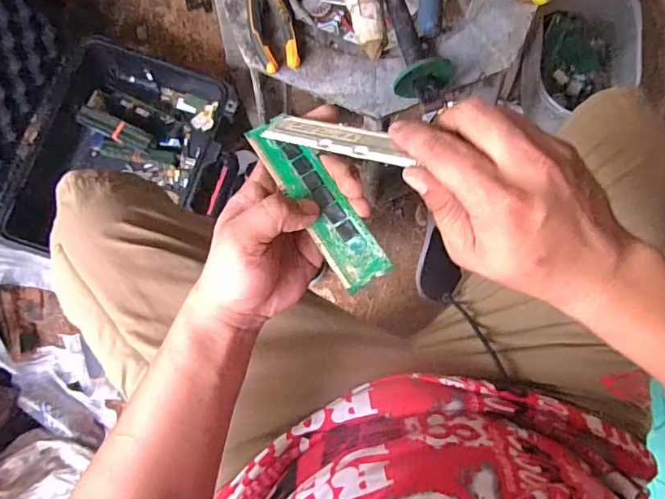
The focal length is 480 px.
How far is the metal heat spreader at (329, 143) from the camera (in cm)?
29.2
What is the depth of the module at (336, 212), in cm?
30.3
